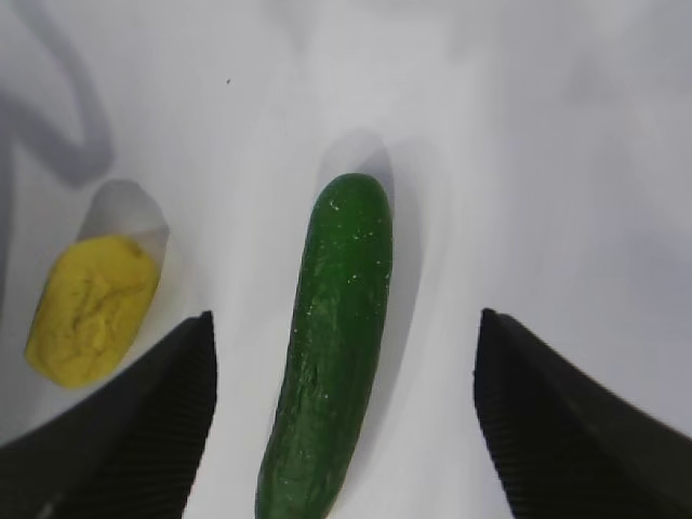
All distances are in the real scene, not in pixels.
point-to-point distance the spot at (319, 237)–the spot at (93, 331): 10.6 cm.
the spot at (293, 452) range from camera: 22.9 cm.
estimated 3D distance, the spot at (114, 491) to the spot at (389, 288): 20.4 cm.
